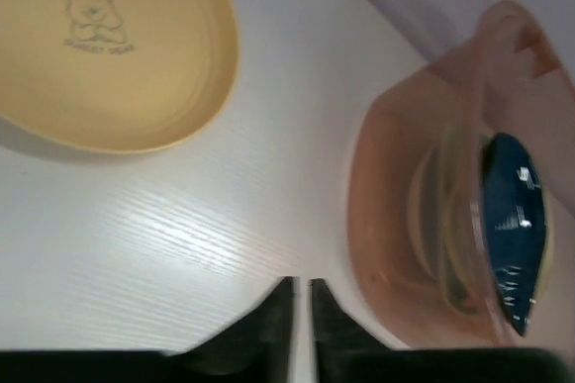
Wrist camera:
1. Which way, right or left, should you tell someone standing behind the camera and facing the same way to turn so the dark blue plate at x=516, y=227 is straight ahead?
right
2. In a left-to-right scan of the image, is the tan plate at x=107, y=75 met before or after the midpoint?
before
